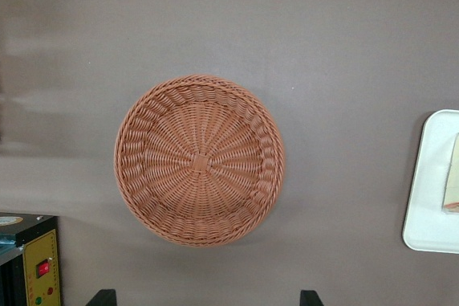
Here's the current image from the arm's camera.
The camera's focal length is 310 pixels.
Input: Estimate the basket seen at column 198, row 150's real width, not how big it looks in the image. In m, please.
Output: I'd put it at 0.292 m.
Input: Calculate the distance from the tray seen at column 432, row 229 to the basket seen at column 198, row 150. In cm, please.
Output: approx 47.4 cm
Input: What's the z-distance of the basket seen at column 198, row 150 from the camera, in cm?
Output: Estimated at 57.1 cm.
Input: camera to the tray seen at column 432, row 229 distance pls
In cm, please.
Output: 59.8 cm or so.
